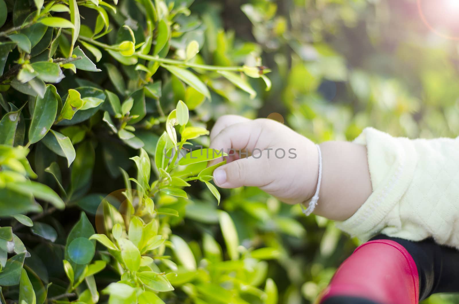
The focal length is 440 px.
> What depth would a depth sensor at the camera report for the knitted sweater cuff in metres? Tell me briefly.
Somewhere near 0.244 m.
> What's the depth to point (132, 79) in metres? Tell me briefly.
Maybe 0.244 m.
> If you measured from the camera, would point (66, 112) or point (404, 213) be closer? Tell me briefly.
Looks like point (66, 112).
